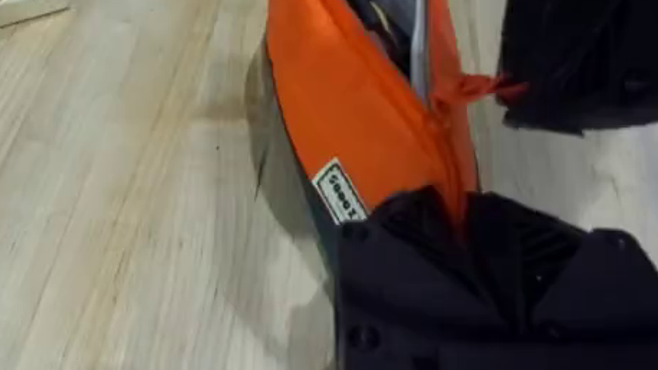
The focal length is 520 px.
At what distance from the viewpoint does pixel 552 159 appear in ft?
1.050

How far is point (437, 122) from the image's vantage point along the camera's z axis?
0.622 ft

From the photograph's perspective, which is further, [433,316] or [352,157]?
[352,157]

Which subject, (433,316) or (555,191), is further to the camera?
(555,191)

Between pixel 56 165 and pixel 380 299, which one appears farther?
pixel 56 165

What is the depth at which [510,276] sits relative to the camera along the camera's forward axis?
16.0cm

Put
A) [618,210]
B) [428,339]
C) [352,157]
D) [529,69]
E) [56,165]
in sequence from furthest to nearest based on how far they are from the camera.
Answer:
[618,210] → [56,165] → [352,157] → [529,69] → [428,339]

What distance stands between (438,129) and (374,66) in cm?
3.4

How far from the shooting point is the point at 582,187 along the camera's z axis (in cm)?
31.3

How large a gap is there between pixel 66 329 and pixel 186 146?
110 millimetres

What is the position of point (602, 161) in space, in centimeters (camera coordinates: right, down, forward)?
(16.9, -1.5, 32.4)

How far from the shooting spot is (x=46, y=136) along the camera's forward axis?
0.952 feet

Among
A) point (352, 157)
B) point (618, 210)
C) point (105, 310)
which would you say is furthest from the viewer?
point (618, 210)

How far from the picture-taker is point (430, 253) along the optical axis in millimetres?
160

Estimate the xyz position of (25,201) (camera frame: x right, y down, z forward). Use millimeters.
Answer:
(-157, 8, 270)

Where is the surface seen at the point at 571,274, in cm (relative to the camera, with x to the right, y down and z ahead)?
(6.7, 2.5, 14.7)

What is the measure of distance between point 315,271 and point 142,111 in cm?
14.0

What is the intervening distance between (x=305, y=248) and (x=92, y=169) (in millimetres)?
123

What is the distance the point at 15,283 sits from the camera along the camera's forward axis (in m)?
0.249

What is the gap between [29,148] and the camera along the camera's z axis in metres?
0.286

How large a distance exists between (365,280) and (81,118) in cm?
22.6

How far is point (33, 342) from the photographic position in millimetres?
237

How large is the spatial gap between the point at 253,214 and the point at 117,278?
0.074 m
